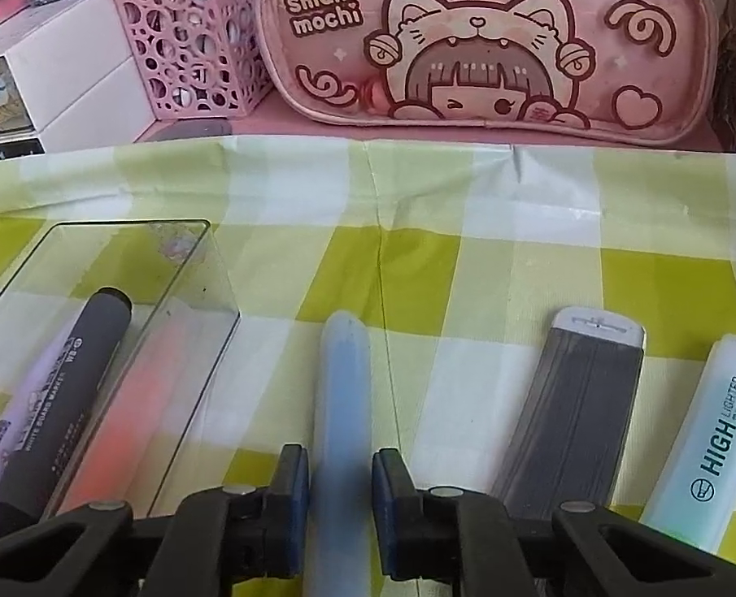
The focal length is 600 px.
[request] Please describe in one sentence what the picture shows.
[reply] A gripper's two black fingers are positioned on either side of a light blue pen-like object on a green and white checked cloth, with a clear container of markers on the left, a dark grey case and a highlighter on the right, and a pink cartoon pencil case behind.
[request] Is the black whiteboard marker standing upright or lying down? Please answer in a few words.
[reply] Lying down
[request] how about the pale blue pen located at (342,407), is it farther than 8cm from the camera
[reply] yes
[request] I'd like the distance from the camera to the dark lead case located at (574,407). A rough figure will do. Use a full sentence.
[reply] Measured from the camera, the dark lead case located at (574,407) is 17cm away.
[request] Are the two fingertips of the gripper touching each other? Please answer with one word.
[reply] No
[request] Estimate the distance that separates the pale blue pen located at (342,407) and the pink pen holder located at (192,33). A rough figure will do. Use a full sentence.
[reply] The estimated distance from the pink pen holder located at (192,33) to the pale blue pen located at (342,407) is 25cm.
